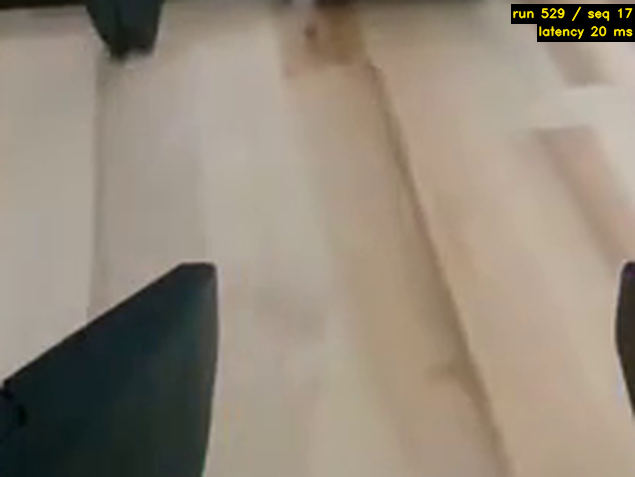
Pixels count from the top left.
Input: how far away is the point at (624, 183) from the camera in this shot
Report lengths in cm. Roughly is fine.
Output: 43 centimetres
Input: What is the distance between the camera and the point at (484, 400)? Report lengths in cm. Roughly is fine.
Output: 35 centimetres
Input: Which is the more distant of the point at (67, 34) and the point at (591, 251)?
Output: The point at (67, 34)
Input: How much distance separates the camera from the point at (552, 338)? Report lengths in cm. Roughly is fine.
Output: 37 centimetres
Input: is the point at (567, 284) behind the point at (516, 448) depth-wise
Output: Yep
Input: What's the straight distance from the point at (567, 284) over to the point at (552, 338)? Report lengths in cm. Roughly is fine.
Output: 3 centimetres
